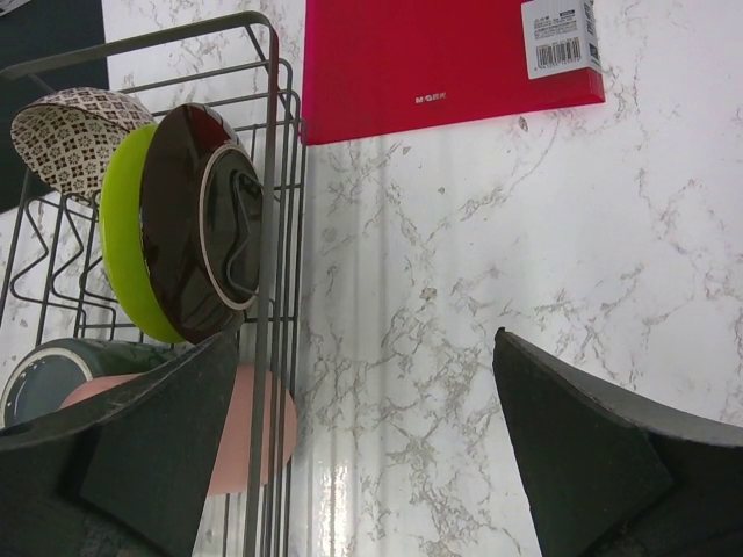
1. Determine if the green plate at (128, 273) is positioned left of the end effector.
Yes
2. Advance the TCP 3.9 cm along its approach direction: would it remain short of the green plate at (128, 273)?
Yes
